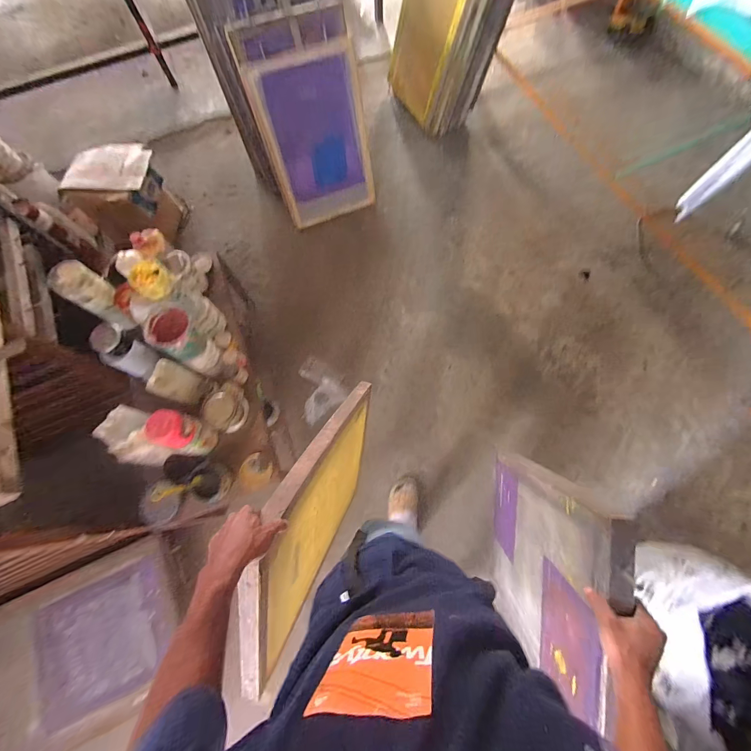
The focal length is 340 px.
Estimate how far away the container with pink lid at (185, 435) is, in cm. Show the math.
Edges: (146, 420), (215, 446)
Actual size ~ 21.8 cm
Size in the image = sqrt((215 - 146)**2 + (446 - 420)**2) = 74 px
Distance = focal length * actual size / size in the image = 340 * 21.8 / 74 = 100.2 cm
